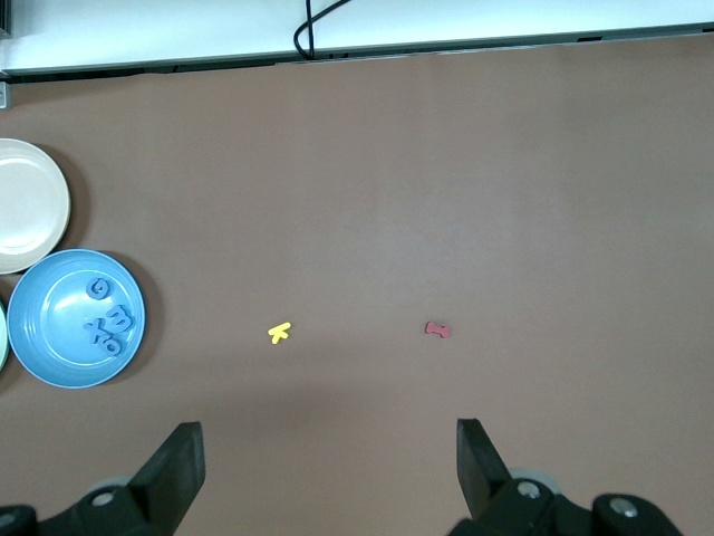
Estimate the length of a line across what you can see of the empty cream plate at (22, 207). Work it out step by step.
True span ≈ 17.1 cm
Opposite edges: (35, 146), (35, 262)
Apparent span = 262 - 146 = 116 px
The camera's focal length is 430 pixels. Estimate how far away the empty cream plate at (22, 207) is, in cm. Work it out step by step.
Depth = focal length × true span / apparent span = 430 × 17.1 / 116 = 63.4 cm
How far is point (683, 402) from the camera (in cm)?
61.6
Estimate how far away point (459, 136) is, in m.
0.64
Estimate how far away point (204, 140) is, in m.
0.64
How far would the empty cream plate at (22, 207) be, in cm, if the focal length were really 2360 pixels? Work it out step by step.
Depth = focal length × true span / apparent span = 2360 × 17.1 / 116 = 347.9 cm
